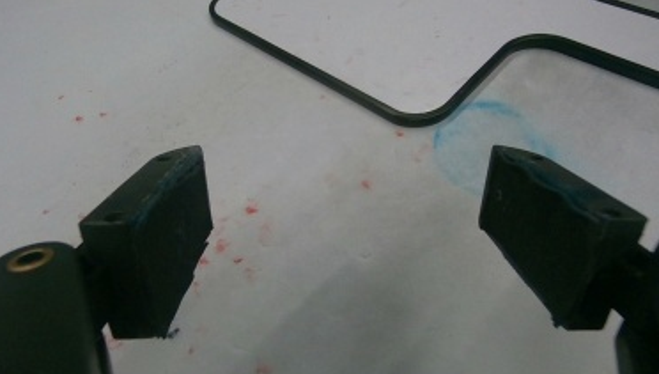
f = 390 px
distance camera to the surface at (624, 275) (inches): 2.8
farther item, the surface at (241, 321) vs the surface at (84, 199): surface at (84, 199)
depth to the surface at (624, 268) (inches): 2.8
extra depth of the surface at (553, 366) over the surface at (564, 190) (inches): 1.2
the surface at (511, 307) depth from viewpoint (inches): 4.7
